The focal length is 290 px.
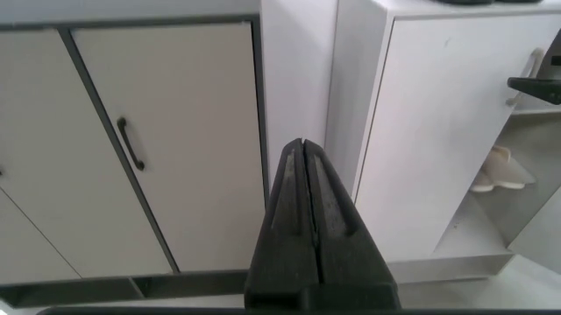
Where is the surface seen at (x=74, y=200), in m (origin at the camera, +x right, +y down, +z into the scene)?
(-0.385, 0.073, 0.535)

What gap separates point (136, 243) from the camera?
0.612 m

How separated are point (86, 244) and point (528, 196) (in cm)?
102.0

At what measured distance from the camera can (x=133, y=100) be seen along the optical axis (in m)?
0.427

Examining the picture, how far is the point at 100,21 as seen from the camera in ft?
1.196

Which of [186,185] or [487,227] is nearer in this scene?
[186,185]

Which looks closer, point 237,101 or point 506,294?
point 237,101

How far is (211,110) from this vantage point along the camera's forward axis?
44.5 centimetres

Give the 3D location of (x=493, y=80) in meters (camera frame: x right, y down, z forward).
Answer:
(0.342, -0.130, 0.455)

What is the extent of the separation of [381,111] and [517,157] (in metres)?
0.543

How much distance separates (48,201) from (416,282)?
0.803 metres

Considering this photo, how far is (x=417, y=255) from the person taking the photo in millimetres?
745

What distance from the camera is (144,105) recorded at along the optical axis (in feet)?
1.422

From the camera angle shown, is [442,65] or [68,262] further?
[68,262]

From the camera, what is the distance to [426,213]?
0.647 m

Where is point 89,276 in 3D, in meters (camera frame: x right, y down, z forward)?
(-0.451, 0.275, 0.678)

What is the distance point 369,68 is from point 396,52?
0.052m

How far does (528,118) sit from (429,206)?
1.196 ft

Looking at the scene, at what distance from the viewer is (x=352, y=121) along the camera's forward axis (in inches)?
22.08

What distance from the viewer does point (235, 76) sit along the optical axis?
0.416m

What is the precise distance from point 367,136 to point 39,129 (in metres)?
0.537
